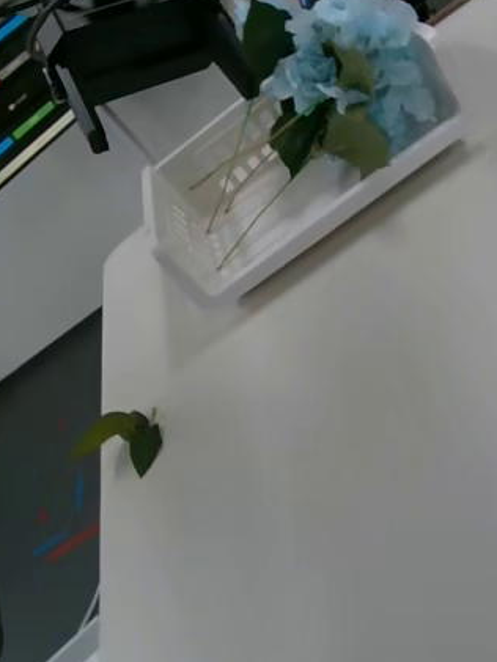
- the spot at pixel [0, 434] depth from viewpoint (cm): 265
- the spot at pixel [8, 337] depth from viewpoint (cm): 282
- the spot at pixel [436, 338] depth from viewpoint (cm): 49
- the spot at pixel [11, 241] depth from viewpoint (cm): 253
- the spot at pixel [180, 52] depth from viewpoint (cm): 39
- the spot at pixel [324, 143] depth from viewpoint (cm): 70
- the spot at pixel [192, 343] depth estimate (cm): 71
